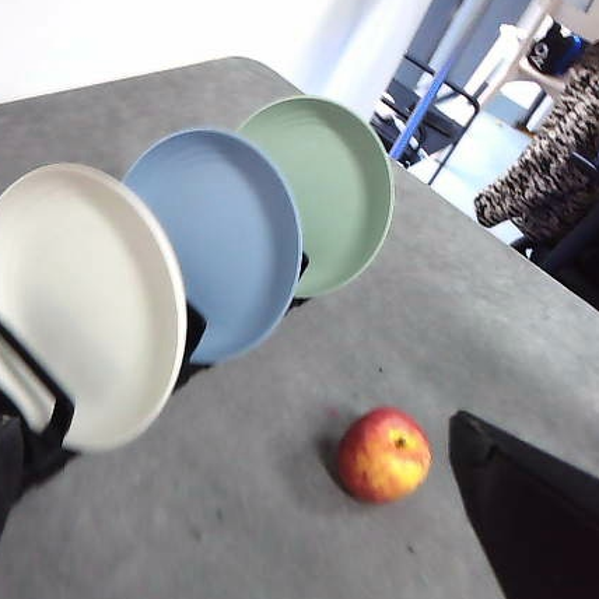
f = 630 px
Question: Report the distance the black plate rack seen at column 4, row 392 lies ahead of the fingertips along the gripper's heading. Answer in cm. A rough figure will do. Say it as you would aloud.
Answer: thirty-two centimetres

Question: sideways move needed to align with the yellow plate seen at column 74, row 305? Answer in cm. A rough figure will do. Say it as you would aloud.
Answer: left by thirteen centimetres

Question: Forward gap along the gripper's axis between gripper tips and the blue plate seen at column 220, row 238? Answer in cm. A rough figure will do. Say it as you would aloud.
Answer: forty-four centimetres

Question: Tell me the sideways distance I'd have to cover to line up with the black plate rack seen at column 4, row 392. Answer in cm. A rough figure will do. Say it as you would aloud.
Answer: left by eighteen centimetres

Question: Which way should I jog the tool to line it up with the blue plate seen at column 220, row 238, left or right?
Answer: left

